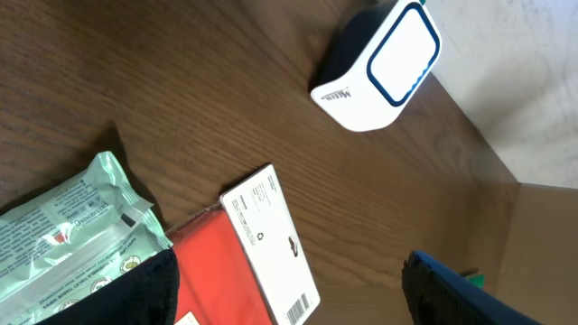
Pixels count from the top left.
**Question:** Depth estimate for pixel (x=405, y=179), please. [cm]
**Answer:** About 46.1 cm

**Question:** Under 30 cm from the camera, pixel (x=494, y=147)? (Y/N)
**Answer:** N

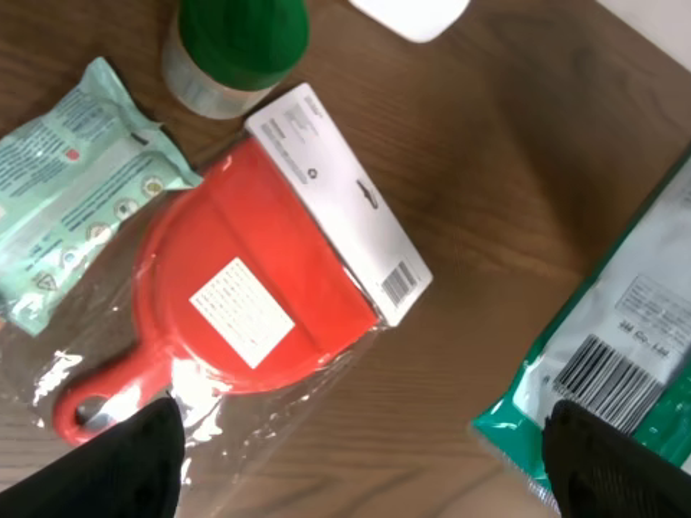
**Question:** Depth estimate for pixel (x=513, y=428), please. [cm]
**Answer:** About 20.2 cm

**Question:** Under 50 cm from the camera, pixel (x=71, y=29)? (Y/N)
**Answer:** Y

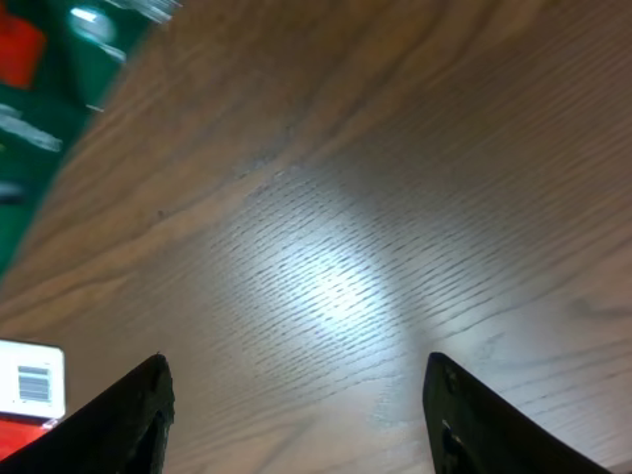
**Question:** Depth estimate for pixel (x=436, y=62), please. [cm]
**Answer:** About 23.3 cm

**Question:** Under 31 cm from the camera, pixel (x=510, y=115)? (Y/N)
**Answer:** Y

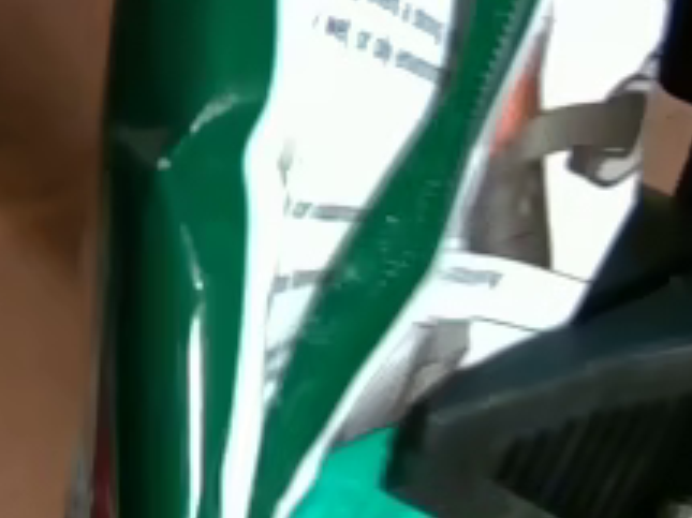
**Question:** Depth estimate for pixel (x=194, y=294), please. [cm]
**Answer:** About 6.7 cm

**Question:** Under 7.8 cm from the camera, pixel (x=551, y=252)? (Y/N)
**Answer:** N

